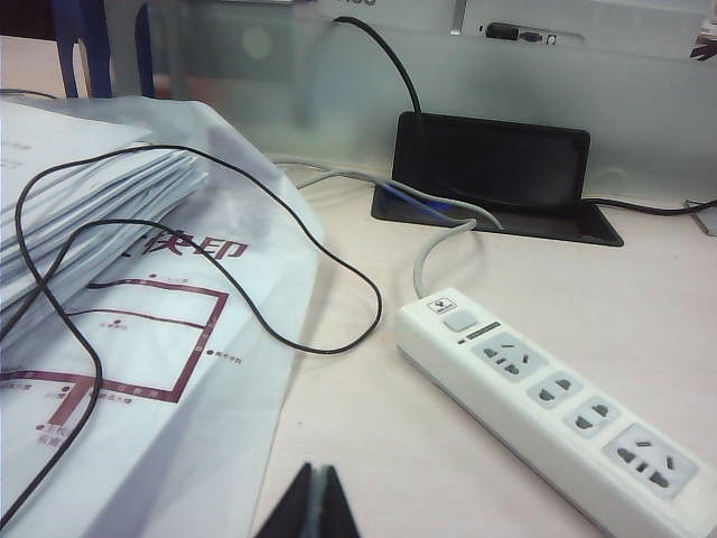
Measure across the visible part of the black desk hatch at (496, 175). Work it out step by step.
Actual span ≈ 22.5 cm
Endpoints: (393, 164), (583, 186)
Apparent span = √((583 − 393)² + (186 − 164)²) = 191 px
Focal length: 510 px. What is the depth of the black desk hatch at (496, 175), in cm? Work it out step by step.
Distance from the camera = focal length × actual span / apparent span = 510 × 22.5 / 191 = 60.1 cm
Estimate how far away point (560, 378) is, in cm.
29.0
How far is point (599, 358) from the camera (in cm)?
36.6
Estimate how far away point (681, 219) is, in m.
0.598
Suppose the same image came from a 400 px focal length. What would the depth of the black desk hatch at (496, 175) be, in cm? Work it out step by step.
Distance from the camera = focal length × actual span / apparent span = 400 × 22.5 / 191 = 47.1 cm
